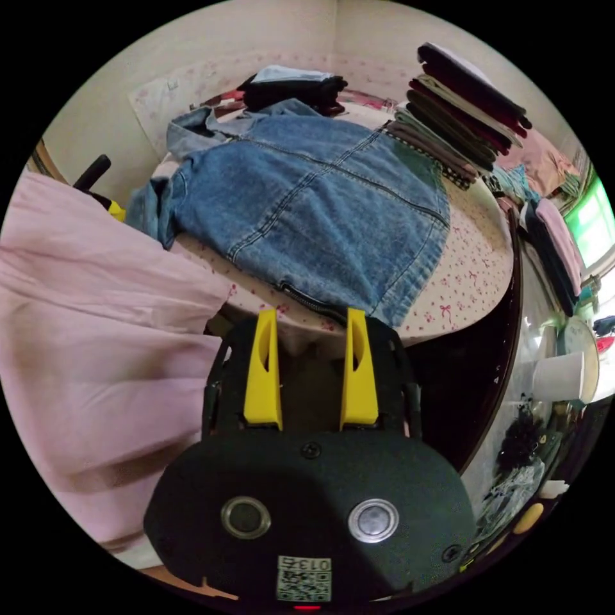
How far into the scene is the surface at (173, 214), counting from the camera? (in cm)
Approx. 26.6 cm

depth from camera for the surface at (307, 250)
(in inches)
Approx. 9.5 in

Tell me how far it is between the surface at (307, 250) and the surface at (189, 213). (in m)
Approx. 0.244 m

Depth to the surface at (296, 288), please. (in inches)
Approx. 8.6 in

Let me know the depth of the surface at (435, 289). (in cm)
Approx. 26.1 cm

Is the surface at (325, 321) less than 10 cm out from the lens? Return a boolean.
False

